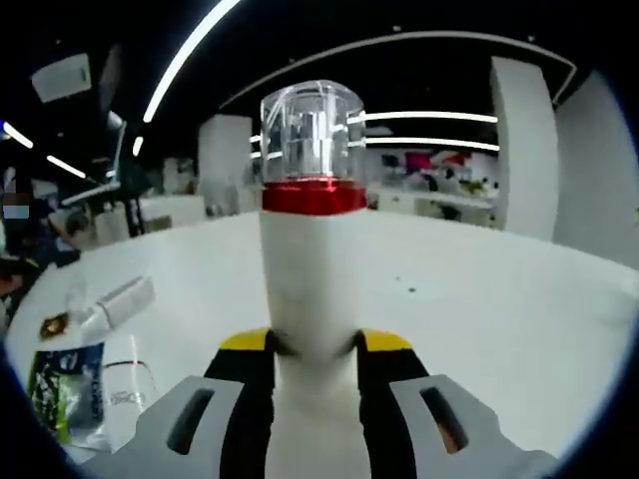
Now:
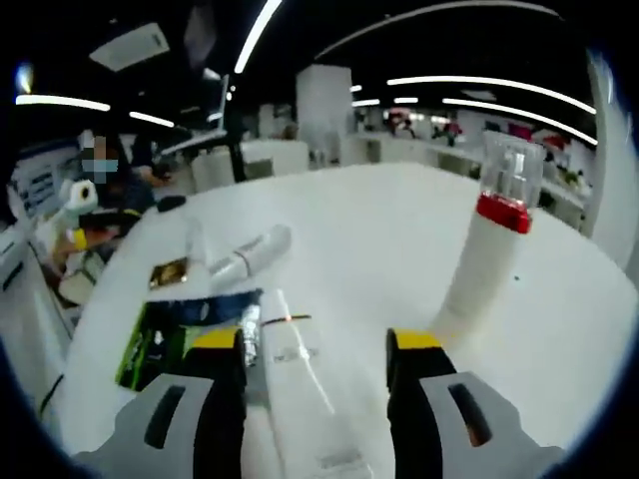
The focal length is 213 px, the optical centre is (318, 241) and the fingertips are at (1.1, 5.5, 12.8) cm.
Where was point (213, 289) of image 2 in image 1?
[83, 340]
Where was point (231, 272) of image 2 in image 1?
[94, 323]
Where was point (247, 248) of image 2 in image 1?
[108, 299]
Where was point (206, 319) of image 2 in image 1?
[74, 368]
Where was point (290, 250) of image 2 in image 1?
[155, 301]
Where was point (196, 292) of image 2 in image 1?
[71, 343]
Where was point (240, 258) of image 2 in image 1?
[101, 309]
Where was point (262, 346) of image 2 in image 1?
[104, 391]
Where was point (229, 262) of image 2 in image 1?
[92, 313]
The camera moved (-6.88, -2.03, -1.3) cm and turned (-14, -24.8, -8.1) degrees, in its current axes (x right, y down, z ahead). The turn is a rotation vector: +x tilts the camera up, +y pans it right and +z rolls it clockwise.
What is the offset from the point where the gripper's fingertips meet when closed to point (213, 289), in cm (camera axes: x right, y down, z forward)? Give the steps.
Match in image 1: (83, 340)
Lens distortion: too large to triangulate
Depth ≈ 22.3 cm
Right of the camera ≈ -12.3 cm
Down from the camera ≈ 5.7 cm
Offset = (right, down, depth) − fingertips = (-12.3, 5.7, 22.3) − (1.1, 5.5, 12.8) = (-13.4, 0.2, 9.5) cm
Would closing now pinch that exact spot? no
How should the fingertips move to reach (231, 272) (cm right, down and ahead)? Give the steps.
Match in image 1: (94, 323)
Lens distortion: too large to triangulate
Depth ≈ 22.2 cm
Right of the camera ≈ -9.7 cm
Down from the camera ≈ 3.6 cm
Offset = (right, down, depth) − fingertips = (-9.7, 3.6, 22.2) − (1.1, 5.5, 12.8) = (-10.8, -1.9, 9.4) cm
Would closing now pinch that exact spot? no
